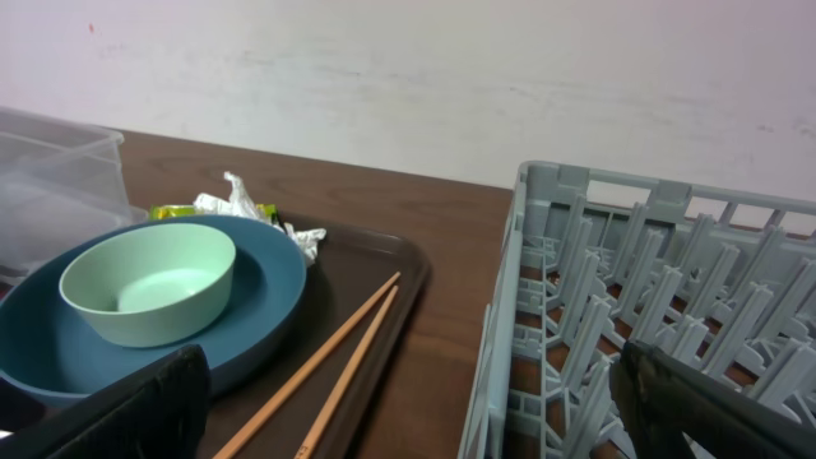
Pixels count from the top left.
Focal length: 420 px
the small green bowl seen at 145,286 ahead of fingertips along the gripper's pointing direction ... 9.0 inches
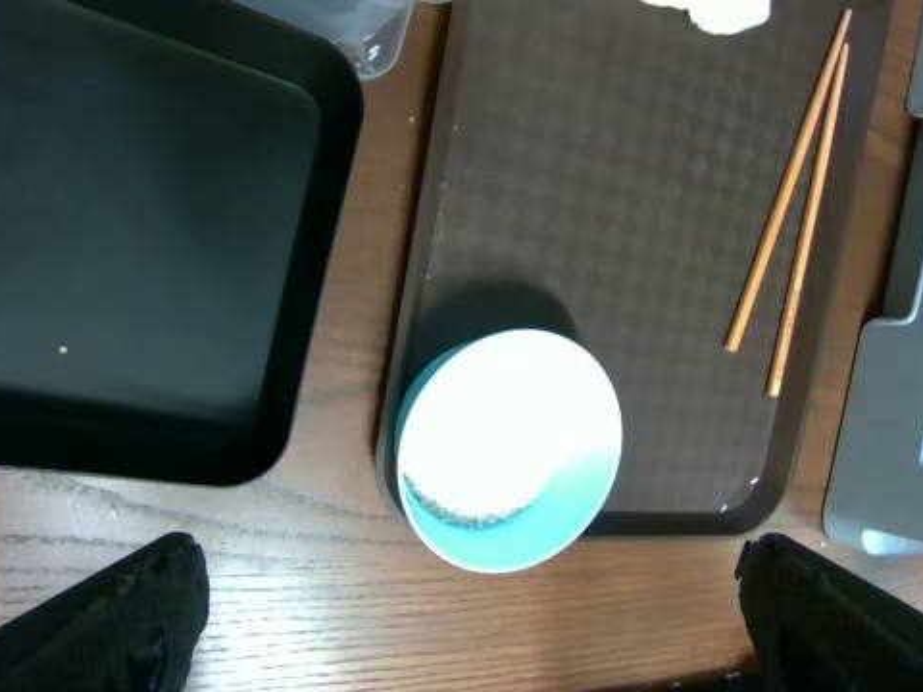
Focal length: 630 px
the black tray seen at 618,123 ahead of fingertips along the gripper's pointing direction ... 11.8 inches
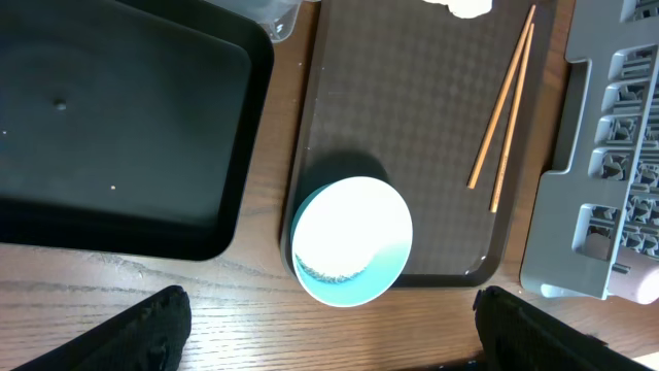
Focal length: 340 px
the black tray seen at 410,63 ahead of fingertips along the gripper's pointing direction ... 11.8 inches
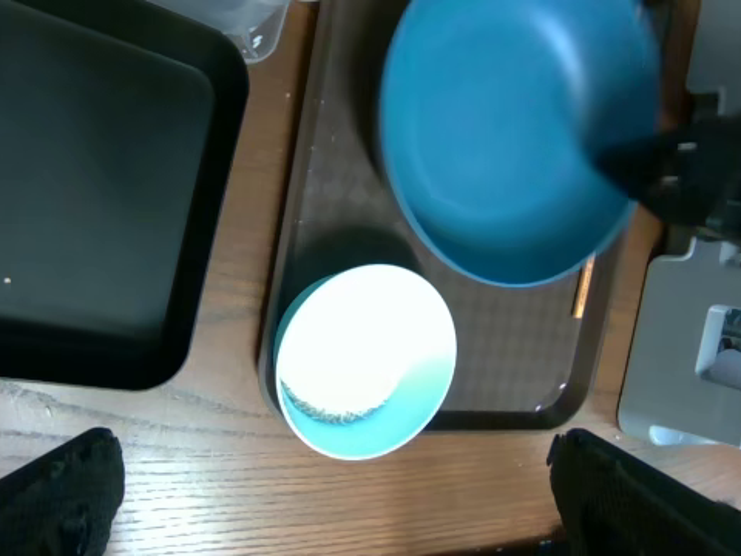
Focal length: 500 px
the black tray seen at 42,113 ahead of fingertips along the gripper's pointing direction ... 7.6 inches
